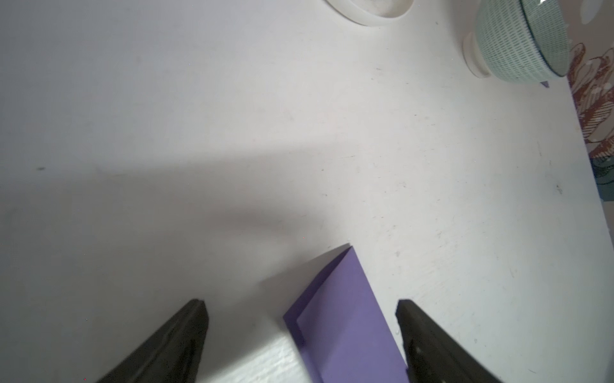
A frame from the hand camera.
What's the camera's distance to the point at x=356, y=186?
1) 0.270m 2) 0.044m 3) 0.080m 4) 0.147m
4
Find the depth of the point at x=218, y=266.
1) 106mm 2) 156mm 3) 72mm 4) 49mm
1
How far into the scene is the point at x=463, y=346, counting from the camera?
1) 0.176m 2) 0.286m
1
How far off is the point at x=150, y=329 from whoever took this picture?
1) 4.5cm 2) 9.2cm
2
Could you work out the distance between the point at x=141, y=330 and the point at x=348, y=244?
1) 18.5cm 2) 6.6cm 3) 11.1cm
3
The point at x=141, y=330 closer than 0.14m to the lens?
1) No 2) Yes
2
